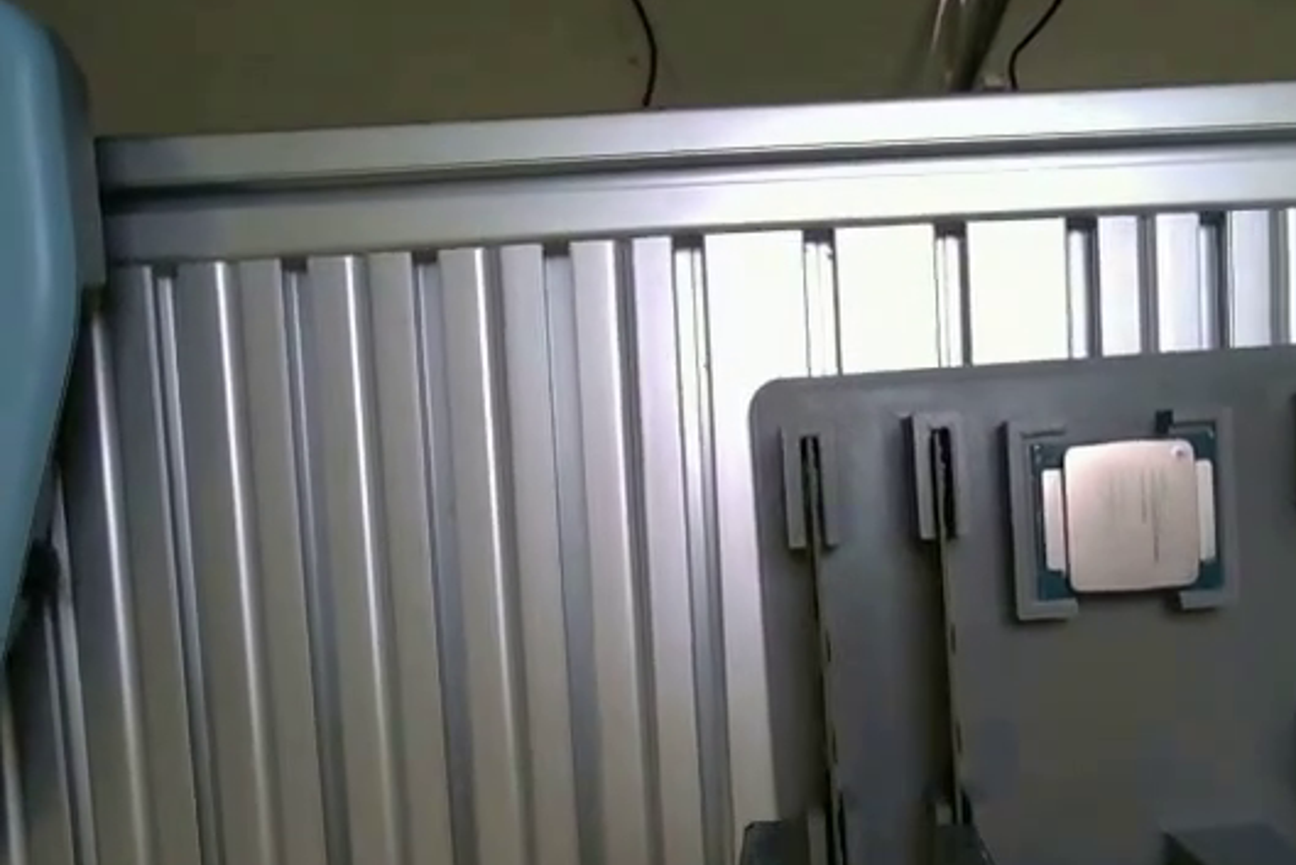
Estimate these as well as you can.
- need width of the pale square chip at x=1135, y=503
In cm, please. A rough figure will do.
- 4 centimetres
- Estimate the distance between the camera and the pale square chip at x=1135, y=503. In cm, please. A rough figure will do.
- 27 centimetres
